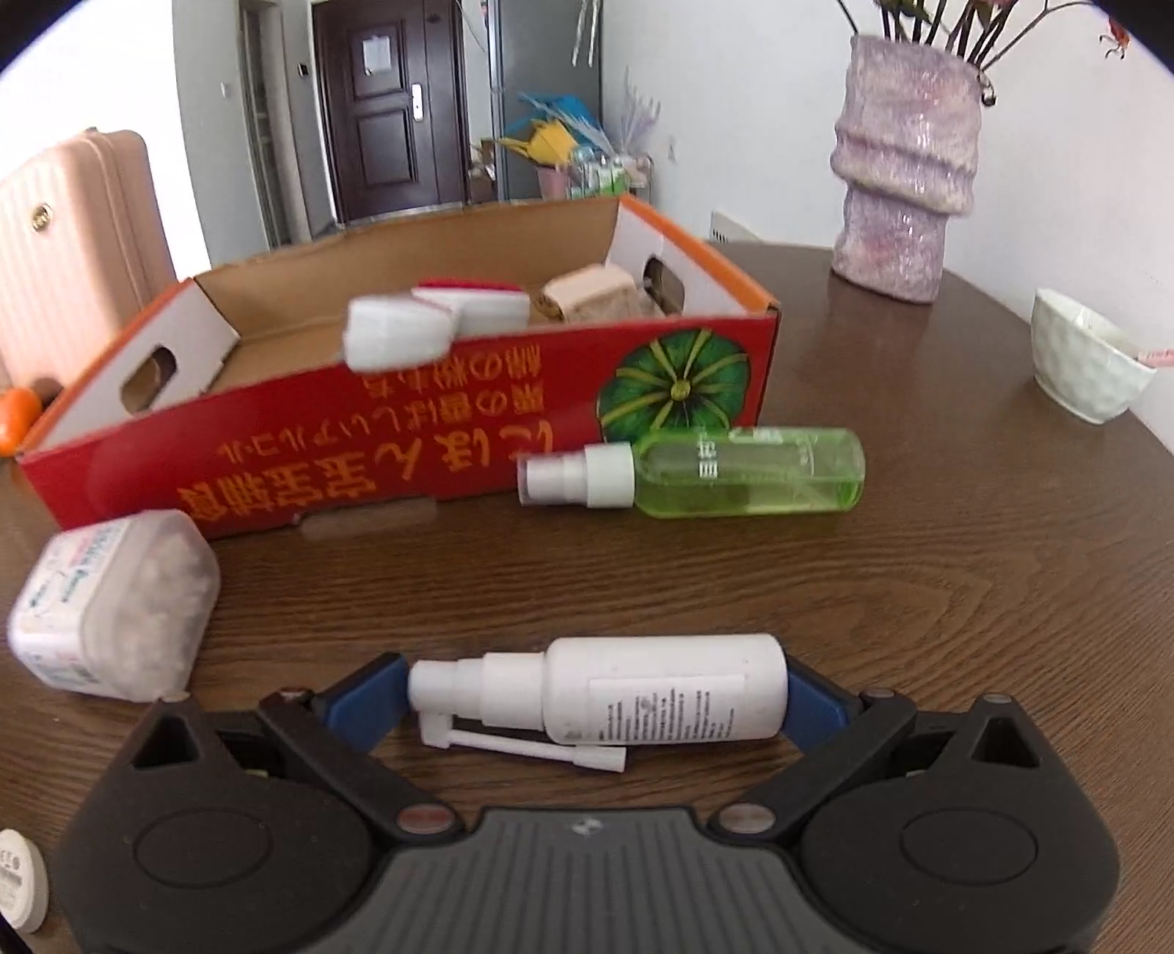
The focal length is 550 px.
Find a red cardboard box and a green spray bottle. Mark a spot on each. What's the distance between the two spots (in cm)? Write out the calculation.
Red cardboard box: at (226, 412), depth ≈ 15.3 cm
Green spray bottle: at (739, 472), depth ≈ 18.4 cm
Offset in the image plane ≈ 17.7 cm
Depth offset = 18.4 - 15.3 = 3.1 cm
Total distance = sqrt(offset in the image plane^2 + depth offset^2) = sqrt(17.7^2 + 3.1^2) = 18.0 cm
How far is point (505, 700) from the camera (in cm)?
11.8
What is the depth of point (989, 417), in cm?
26.5
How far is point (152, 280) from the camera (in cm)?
34.5
